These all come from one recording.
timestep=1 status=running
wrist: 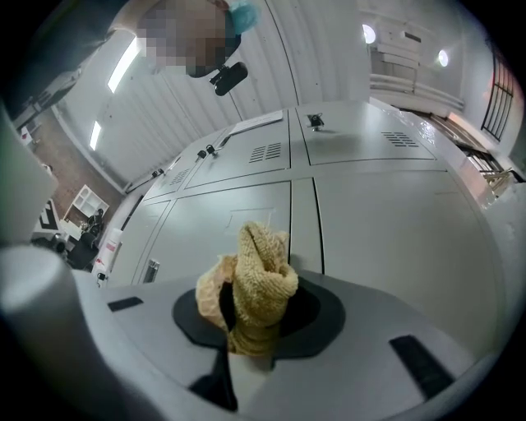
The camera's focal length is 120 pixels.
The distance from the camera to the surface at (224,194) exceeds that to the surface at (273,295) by 5.7 in.
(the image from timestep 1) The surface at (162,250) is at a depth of 7.2 in.
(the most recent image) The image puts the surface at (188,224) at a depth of 7.8 in.
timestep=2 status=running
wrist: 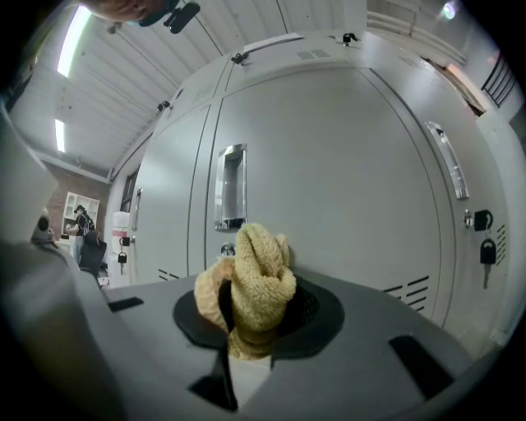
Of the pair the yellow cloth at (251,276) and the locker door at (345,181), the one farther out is the locker door.
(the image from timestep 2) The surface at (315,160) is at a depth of 4.5 in.
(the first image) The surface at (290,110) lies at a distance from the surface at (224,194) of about 17.7 in.
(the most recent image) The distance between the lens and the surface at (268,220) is 4.7 in.
